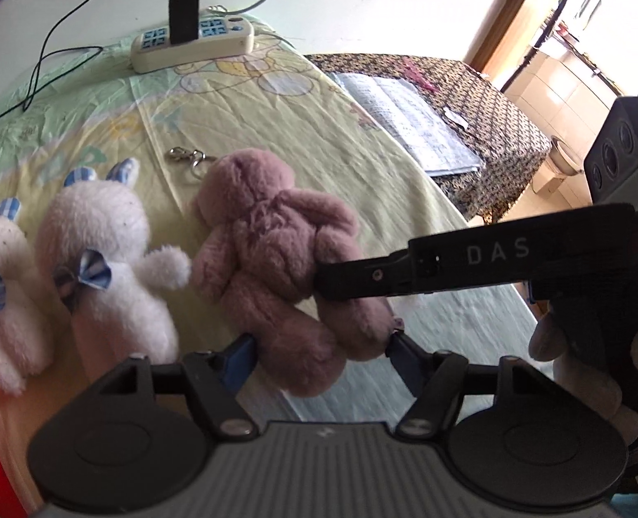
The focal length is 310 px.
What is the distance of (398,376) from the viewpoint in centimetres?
18.4

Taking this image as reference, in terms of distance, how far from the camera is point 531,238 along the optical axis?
70 mm

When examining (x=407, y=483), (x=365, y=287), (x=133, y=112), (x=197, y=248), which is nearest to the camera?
(x=407, y=483)

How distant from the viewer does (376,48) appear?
2.278ft

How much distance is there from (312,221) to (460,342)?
0.465 ft

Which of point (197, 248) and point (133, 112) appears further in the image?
point (133, 112)

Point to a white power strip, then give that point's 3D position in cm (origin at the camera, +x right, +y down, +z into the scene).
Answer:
(194, 42), at (-15.6, -26.7, 28.7)

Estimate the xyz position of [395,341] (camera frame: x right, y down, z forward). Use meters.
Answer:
(0.034, 0.037, 0.132)

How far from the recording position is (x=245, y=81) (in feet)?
1.003

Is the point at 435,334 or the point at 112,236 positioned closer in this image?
the point at 112,236

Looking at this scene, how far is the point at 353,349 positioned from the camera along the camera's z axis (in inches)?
5.43

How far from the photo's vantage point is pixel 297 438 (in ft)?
0.185

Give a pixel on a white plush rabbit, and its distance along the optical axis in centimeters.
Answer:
(108, 269), 12.6 centimeters

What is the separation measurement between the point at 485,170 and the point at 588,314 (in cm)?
60.1

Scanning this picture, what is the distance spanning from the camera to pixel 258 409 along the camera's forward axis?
160 mm

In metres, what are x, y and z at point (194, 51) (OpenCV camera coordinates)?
(-0.158, -0.259, 0.297)

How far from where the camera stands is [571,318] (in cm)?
9.0

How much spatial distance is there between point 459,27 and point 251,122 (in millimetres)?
939

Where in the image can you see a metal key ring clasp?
[184, 154]

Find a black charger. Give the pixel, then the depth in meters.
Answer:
(183, 17), 0.247 meters

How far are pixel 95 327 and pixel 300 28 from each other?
68.4 cm
